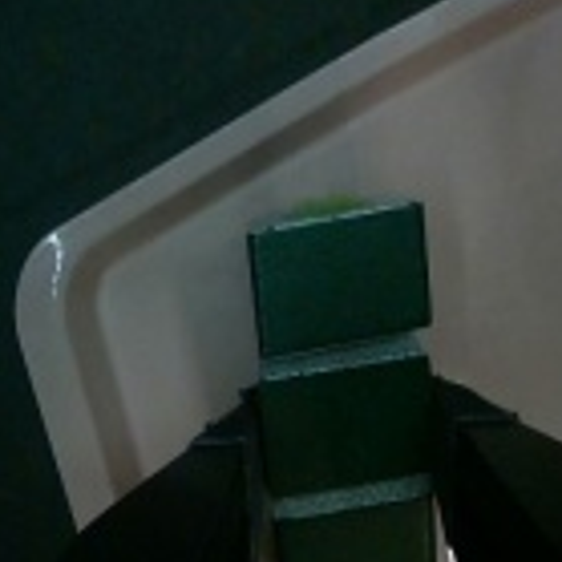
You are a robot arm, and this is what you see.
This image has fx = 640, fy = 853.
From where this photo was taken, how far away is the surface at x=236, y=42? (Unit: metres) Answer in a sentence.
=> The range from the camera to the surface at x=236, y=42 is 0.168 m.
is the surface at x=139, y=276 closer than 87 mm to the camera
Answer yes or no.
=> no
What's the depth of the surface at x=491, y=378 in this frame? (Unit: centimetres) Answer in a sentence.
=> Looking through the camera, the surface at x=491, y=378 is about 18.0 cm away.
